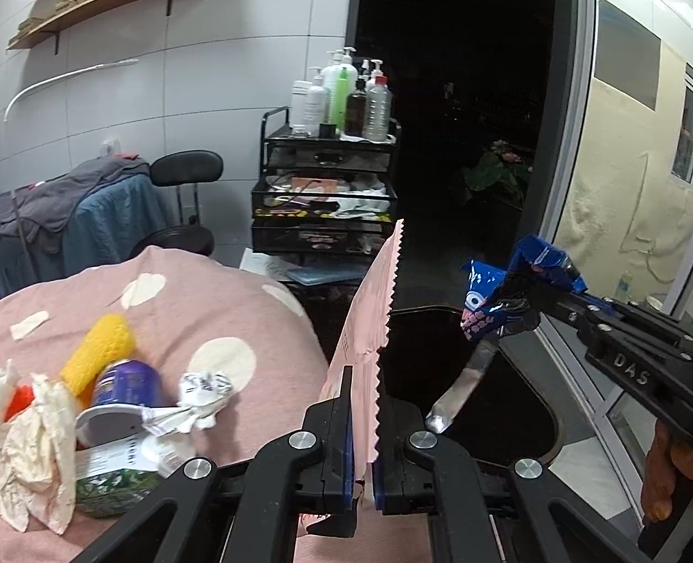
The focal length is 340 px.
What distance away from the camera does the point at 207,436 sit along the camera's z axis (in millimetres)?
232

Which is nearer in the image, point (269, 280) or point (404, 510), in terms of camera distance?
point (404, 510)

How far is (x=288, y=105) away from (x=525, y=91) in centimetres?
245.9

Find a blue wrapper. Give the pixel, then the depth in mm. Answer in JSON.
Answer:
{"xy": [485, 279], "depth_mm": 206}

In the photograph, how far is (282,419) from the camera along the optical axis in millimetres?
241

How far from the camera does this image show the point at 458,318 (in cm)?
49.3

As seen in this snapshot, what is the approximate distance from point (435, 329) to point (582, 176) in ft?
4.46

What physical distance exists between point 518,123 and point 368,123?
251.3 centimetres

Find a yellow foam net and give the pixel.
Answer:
(99, 355)

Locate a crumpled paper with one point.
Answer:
(27, 459)

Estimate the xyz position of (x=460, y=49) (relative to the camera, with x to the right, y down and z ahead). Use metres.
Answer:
(0.967, -2.048, 2.320)

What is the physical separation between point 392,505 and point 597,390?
1.42 m

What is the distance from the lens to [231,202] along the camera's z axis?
1.33m

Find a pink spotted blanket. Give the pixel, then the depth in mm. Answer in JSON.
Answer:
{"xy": [198, 317], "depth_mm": 325}

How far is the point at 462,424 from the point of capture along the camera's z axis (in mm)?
508

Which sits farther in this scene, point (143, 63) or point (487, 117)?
point (487, 117)

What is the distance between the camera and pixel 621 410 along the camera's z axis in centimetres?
90.5

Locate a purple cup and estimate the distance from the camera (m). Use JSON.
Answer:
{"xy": [115, 404], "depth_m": 0.181}

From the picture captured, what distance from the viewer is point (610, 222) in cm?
139.1

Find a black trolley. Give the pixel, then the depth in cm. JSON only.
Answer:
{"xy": [327, 196], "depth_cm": 72.0}

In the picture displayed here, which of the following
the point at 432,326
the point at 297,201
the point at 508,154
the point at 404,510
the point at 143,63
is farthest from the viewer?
the point at 508,154

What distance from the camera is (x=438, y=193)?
10.553 ft

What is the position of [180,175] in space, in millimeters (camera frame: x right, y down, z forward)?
(-640, -407, 1141)
